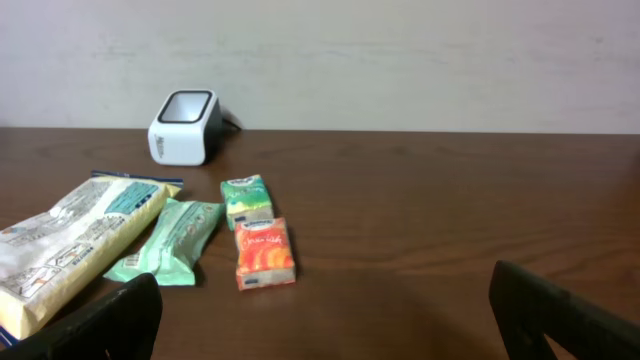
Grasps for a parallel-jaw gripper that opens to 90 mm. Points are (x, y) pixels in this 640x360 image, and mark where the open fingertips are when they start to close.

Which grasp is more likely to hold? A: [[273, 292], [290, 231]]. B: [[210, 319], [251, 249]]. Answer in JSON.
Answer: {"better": "A", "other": "finger_hits_object"}

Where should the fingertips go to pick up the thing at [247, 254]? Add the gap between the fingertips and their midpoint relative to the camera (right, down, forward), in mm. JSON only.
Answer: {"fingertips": [[227, 264], [300, 251]], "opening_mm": 72, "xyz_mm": [-52, 79, 323]}

